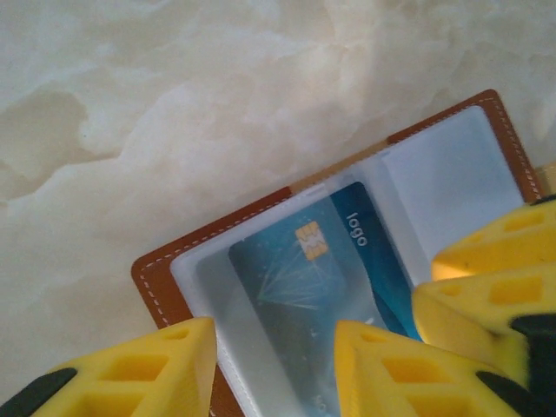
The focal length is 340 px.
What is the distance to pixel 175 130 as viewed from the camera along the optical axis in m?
0.114

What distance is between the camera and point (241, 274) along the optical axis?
0.105 m

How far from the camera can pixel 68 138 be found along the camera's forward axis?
0.105 m

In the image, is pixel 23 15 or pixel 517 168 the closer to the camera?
pixel 23 15

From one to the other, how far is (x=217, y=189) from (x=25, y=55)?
0.234 feet

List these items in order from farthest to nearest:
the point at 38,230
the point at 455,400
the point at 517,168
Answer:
the point at 517,168 > the point at 38,230 > the point at 455,400

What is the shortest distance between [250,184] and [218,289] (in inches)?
1.50

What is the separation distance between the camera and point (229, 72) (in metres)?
0.121

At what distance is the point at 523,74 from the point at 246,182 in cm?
14.4

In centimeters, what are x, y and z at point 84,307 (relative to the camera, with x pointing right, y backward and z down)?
(-5.7, -10.3, 2.9)

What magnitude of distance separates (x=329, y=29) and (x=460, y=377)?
0.125 metres

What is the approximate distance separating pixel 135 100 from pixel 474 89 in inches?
5.56

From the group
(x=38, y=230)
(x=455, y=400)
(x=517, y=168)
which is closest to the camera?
(x=455, y=400)

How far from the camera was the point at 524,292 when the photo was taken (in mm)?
74

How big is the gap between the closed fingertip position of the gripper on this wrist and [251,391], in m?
0.024

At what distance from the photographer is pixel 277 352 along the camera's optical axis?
106 millimetres

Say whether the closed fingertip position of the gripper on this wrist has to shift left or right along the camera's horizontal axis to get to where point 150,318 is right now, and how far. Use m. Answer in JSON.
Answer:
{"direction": "left", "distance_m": 0.039}

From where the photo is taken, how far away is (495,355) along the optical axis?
6.3 centimetres

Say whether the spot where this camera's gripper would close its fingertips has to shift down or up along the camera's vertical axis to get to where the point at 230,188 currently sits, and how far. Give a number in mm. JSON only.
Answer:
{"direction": "up", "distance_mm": 42}

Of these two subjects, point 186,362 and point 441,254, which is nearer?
point 186,362

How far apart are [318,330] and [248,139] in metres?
0.069

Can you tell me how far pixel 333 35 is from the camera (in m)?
0.133

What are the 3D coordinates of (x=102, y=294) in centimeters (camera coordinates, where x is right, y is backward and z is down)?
(-5.2, -10.5, 2.6)

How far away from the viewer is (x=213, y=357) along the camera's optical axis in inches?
3.59

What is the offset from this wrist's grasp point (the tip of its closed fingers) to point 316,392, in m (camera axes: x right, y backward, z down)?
(0.013, -0.015, 0.024)

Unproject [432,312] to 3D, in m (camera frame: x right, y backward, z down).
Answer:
(0.040, -0.085, 0.025)

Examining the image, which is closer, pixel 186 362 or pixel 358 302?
pixel 186 362
